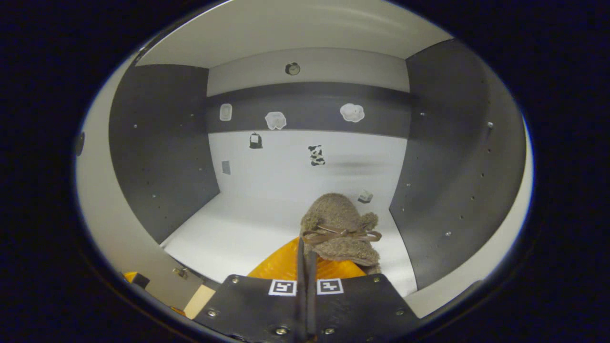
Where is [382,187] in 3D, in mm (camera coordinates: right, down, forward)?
(188, 34, 336)

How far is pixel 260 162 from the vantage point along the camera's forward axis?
1.186ft

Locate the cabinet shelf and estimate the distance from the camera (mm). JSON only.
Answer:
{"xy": [228, 233], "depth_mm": 280}

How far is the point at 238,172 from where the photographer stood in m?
0.39

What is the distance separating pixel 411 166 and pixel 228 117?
1.416 feet

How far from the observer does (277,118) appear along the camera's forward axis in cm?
30.7

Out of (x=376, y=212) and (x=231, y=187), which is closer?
(x=376, y=212)

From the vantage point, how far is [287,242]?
273 mm

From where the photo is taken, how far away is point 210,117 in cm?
32.1

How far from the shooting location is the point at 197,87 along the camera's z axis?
9.93 inches

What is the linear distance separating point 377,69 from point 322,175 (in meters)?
0.30

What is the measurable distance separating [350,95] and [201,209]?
49.0 cm

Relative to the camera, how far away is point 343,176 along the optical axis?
13.54 inches

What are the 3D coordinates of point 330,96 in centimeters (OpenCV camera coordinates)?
(4.9, -18.0, 26.9)

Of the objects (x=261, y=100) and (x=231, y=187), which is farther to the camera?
(x=231, y=187)

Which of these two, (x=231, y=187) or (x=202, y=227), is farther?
(x=231, y=187)

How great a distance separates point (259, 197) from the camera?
412mm
